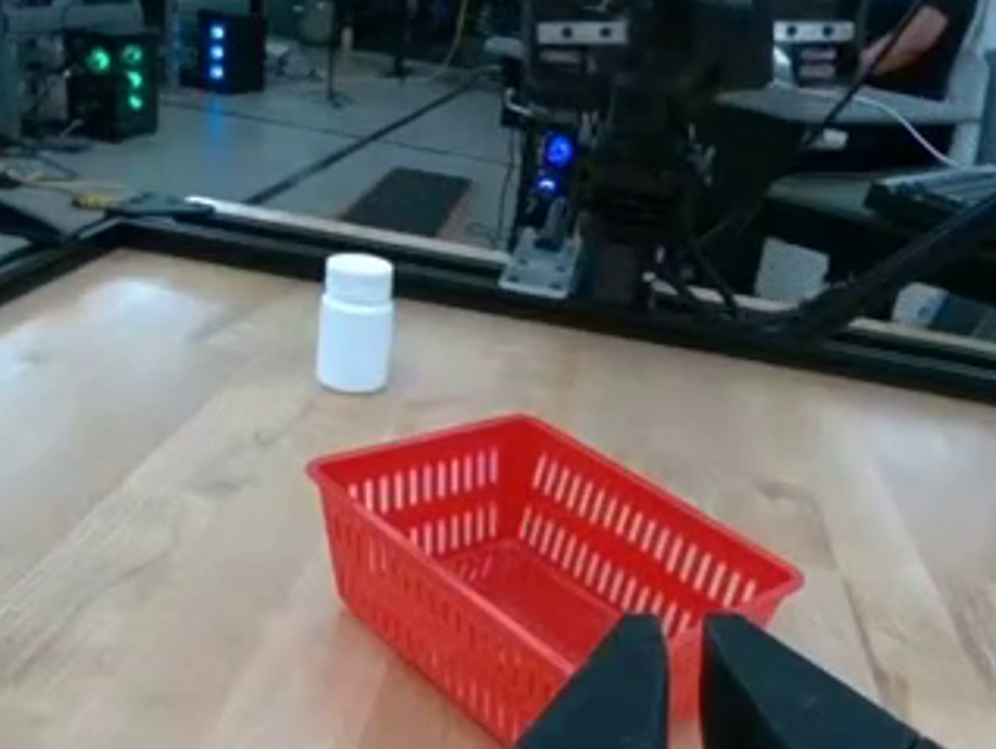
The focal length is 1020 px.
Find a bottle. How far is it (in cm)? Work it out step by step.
Pixel: (355, 330)
Endpoints: (355, 255), (355, 393)
Size in pixels = 393 - 255 = 138 px
Actual size ≈ 7.6 cm
Distance = focal length × actual size / size in pixels = 1020 × 7.6 / 138 = 56.2 cm
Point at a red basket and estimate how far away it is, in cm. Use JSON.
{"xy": [505, 540], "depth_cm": 44.7}
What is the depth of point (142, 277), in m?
0.679
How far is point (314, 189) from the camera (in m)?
3.473
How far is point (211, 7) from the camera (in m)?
4.324
